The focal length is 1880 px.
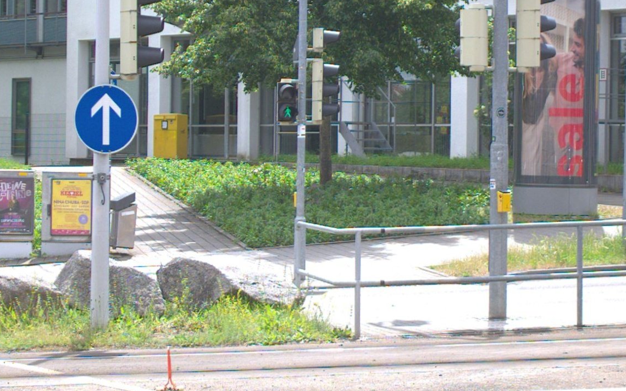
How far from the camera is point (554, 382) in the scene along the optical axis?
12.9 meters

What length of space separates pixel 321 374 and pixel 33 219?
16002mm

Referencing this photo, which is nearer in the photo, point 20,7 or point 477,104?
point 477,104

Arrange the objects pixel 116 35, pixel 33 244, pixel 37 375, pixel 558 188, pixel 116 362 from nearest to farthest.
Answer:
1. pixel 37 375
2. pixel 116 362
3. pixel 33 244
4. pixel 558 188
5. pixel 116 35

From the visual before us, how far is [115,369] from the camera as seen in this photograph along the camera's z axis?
14.8m

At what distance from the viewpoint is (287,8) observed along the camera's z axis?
1334 inches

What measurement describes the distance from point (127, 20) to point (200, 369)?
3992 centimetres

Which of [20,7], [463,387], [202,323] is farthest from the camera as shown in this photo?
[20,7]

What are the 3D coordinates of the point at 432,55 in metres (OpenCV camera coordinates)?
(2.12, -2.47, 33.44)

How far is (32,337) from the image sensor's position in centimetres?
1616

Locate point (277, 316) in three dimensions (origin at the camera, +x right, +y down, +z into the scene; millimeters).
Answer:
(-323, 1081, 17016)

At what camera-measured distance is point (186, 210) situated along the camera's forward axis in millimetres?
35708

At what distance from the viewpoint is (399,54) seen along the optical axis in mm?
32851

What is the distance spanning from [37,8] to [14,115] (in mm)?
4096

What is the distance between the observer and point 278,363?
15.0 m

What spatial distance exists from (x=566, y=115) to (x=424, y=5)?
3.06 m

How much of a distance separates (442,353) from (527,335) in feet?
6.66

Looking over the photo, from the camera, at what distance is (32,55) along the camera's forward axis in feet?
228

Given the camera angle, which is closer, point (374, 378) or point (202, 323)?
point (374, 378)

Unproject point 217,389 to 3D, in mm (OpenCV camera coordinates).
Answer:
(-652, 1325, 12941)

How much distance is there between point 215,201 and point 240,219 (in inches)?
86.7

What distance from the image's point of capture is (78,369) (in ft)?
48.7

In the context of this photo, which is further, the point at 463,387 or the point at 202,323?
the point at 202,323
